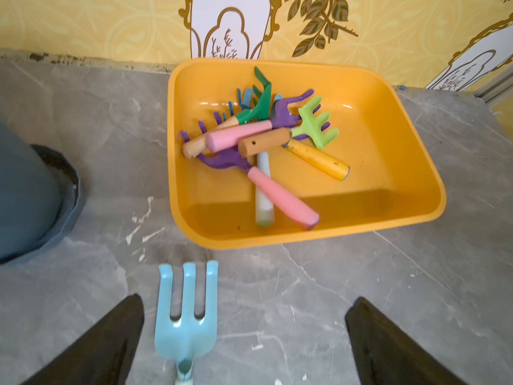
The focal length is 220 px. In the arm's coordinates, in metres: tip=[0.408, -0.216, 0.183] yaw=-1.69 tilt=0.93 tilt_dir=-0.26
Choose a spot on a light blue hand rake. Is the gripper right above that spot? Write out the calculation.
Light blue hand rake: at (187, 326)
Going straight down, the gripper lands at: (213, 302)
Error right in the picture: about -0.028 m
Error up in the picture: about -0.022 m
Picture right, in the arm's axes = (cos(yaw), sin(yaw)) = (cos(-1.69), sin(-1.69)) = (-0.119, -0.993)
Picture up, in the arm's axes = (-sin(yaw), cos(yaw)) = (0.993, -0.119)
Move = error right * picture right + error up * picture up = -0.028 * (-0.119, -0.993) + (-0.022) * (0.993, -0.119) = (-0.019, 0.030) m
Goal = tip + move = (0.408, -0.216) + (-0.019, 0.030) = (0.389, -0.186) m
Length of the move = sqrt((-0.019)^2 + 0.030^2) = 0.036 m
Lined up (within 0.02 m)? 0.036 >= 0.02, so no
